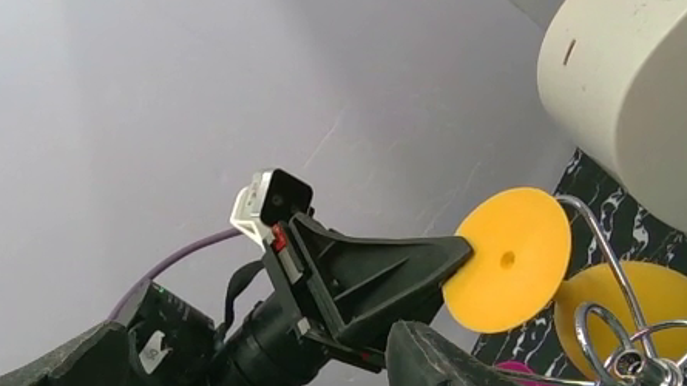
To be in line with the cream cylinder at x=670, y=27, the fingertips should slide 28.6 cm to the right.
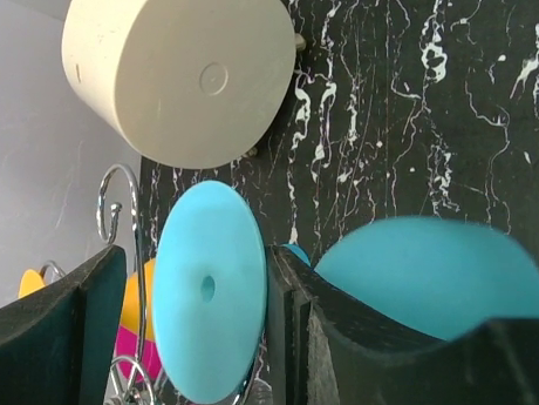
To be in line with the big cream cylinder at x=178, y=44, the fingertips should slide 2.6 cm to the left.
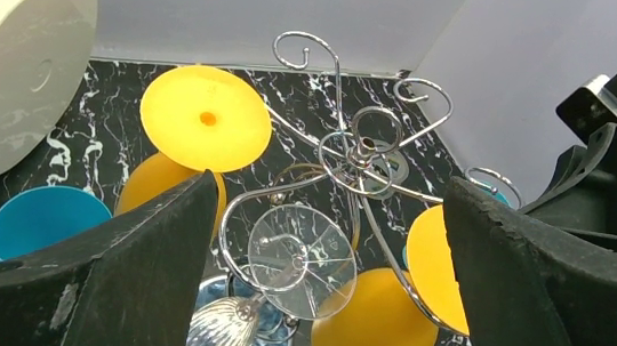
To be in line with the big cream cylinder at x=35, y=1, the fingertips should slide 27.2 cm to the left.
